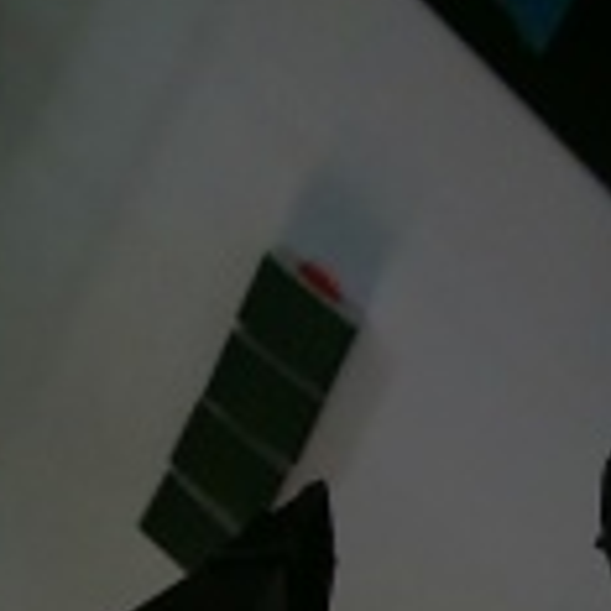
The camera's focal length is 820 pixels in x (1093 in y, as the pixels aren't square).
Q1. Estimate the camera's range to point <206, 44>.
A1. 0.304 meters.

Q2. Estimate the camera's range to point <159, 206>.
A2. 0.309 meters.

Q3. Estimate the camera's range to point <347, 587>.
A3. 0.307 meters.

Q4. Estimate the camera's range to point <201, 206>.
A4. 0.307 meters.

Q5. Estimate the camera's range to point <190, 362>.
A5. 0.311 meters.

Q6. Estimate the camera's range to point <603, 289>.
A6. 0.288 meters.

